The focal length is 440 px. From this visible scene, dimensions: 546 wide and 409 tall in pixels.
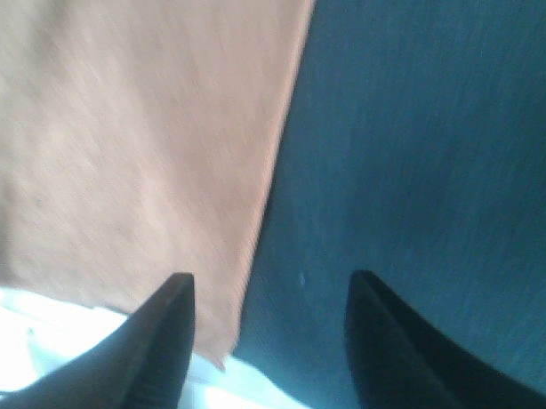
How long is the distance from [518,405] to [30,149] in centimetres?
26.0

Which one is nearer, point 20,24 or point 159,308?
point 159,308

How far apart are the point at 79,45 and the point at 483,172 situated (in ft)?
0.666

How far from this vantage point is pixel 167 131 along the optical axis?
0.734 ft

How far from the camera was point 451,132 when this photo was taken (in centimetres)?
18.6

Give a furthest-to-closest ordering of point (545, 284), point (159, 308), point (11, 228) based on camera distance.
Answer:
point (11, 228)
point (545, 284)
point (159, 308)

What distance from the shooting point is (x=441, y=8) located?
179 mm

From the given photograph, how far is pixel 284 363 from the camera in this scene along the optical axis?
230 millimetres

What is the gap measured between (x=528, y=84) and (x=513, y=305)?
0.299 feet

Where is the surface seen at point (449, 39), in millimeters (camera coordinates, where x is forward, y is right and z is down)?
(180, 71, -67)

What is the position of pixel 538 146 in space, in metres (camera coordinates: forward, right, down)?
(0.178, 0.105, -0.023)

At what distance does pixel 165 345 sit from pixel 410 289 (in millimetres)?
141

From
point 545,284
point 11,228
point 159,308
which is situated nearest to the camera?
point 159,308

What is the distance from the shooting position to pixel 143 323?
0.087 metres

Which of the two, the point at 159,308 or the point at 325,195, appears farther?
the point at 325,195

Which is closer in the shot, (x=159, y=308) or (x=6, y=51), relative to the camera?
(x=159, y=308)

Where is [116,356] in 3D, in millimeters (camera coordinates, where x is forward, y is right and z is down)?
(76, -26, 26)

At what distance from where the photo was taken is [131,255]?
24.7cm

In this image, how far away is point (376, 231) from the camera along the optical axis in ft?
0.665

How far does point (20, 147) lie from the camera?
252 millimetres

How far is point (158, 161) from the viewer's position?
22.9 centimetres

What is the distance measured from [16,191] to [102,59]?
0.097m

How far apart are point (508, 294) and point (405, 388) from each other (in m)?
0.136
